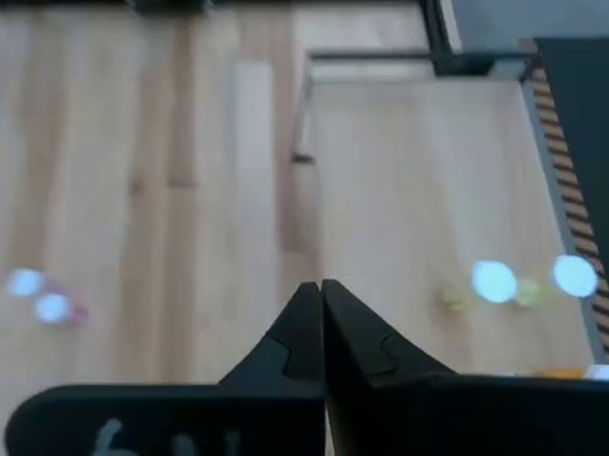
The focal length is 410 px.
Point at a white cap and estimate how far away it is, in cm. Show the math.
Location: (494, 283)
Opposite edges: (471, 282), (517, 282)
Apparent span = 517 - 471 = 46 px
Actual span ≈ 2.9 cm
Distance = focal length * actual span / apparent span = 410 * 2.9 / 46 = 25.8 cm
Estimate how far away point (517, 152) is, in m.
0.352
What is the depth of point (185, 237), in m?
0.474
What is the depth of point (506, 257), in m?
0.321
